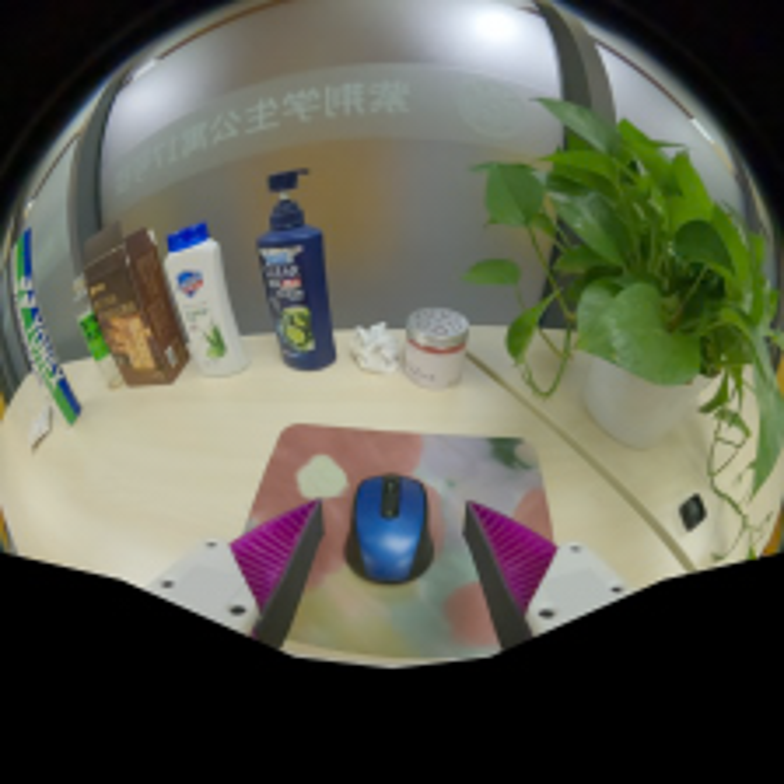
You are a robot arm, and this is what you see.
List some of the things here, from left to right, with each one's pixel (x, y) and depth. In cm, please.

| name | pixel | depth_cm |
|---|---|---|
| white bottle | [194, 267] | 26.8 |
| dark blue pump bottle | [292, 260] | 27.8 |
| crumpled white tissue | [376, 348] | 36.7 |
| blue computer mouse | [390, 540] | 18.4 |
| round tin can | [435, 341] | 31.2 |
| colorful mouse pad | [446, 614] | 17.0 |

